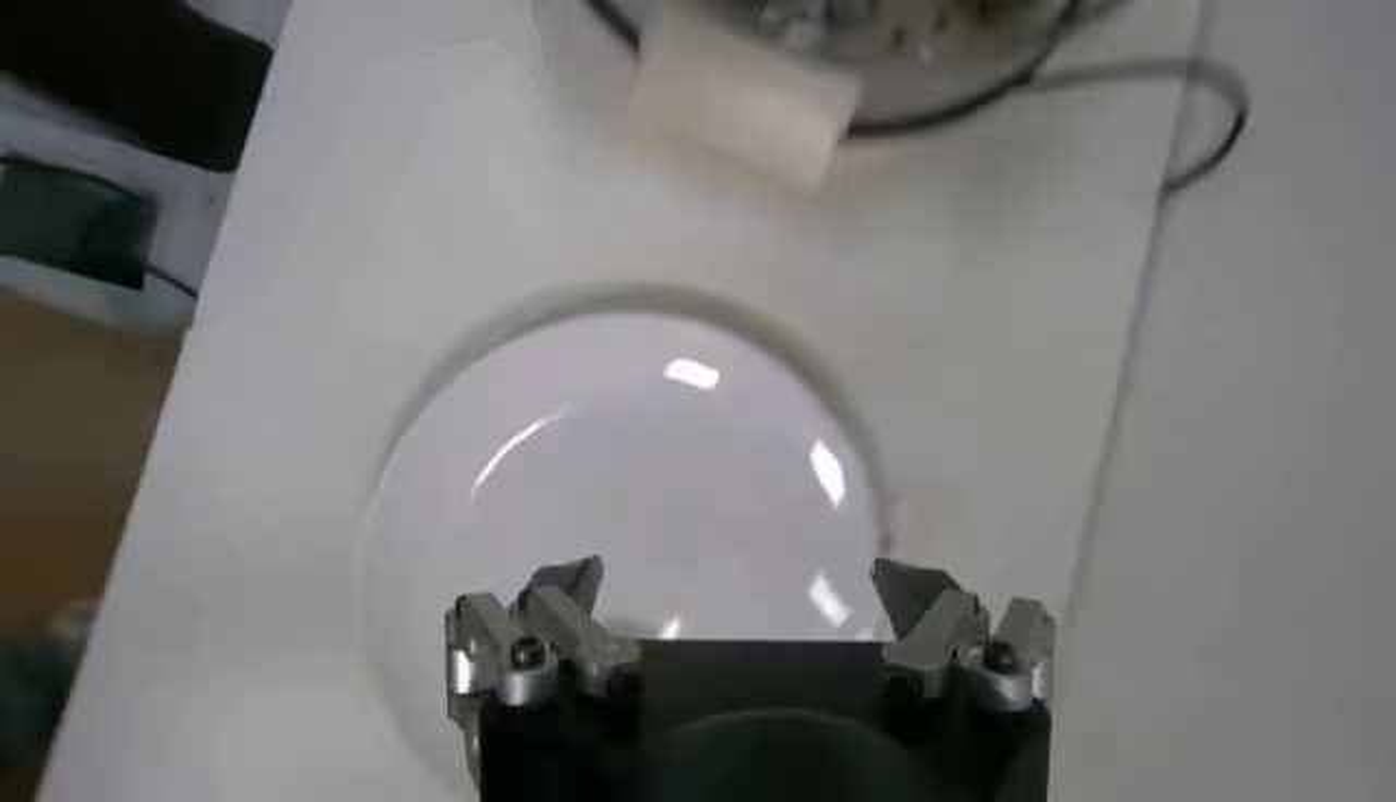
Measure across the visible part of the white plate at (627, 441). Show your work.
Real size ~ 30.3 cm
Edge pixels: (363, 600), (843, 434)
Apparent size = sqrt((843 - 363)**2 + (600 - 434)**2) = 508 px
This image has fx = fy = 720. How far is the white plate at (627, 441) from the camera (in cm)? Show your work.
Distance = focal length * real size / apparent size = 720 * 30.3 / 508 = 42.9 cm
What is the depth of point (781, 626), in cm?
45.4
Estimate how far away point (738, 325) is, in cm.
45.4
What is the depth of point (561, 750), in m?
0.128
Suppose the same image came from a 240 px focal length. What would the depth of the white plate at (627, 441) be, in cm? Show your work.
Distance = focal length * real size / apparent size = 240 * 30.3 / 508 = 14.3 cm
